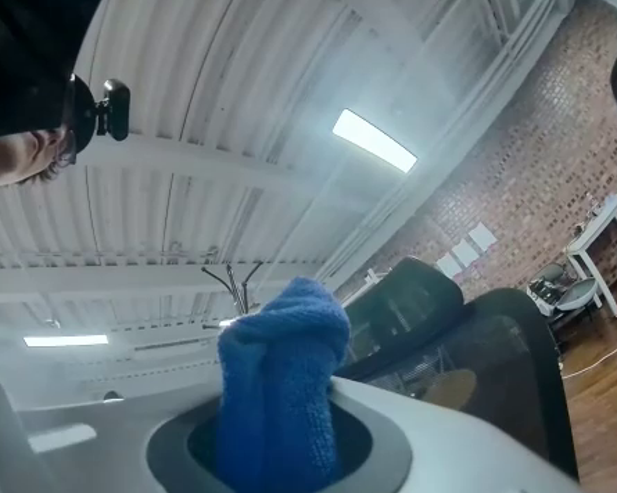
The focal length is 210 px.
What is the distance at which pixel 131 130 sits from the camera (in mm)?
1140

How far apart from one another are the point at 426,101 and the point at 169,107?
100.73 inches

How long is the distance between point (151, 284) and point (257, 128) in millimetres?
2022

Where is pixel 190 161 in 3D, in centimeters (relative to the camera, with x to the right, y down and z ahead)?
(-84.7, -64.8, 135.5)

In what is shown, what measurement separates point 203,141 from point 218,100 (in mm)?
359

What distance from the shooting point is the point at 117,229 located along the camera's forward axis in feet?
5.21

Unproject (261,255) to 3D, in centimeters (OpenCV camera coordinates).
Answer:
(-69.7, 12.8, 303.9)

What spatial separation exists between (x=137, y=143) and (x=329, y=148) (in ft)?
5.71

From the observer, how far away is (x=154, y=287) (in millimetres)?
1993

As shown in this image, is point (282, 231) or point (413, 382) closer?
point (413, 382)

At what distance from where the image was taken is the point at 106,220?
4.813ft

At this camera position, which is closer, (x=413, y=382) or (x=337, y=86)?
(x=413, y=382)

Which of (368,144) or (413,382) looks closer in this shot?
(413,382)

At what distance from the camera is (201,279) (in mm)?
2425

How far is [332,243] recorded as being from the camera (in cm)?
352.5

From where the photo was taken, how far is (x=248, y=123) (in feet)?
5.24

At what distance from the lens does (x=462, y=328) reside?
299mm

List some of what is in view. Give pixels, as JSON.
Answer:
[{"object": "chair", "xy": [506, 363]}, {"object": "blue cloth", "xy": [280, 384]}]
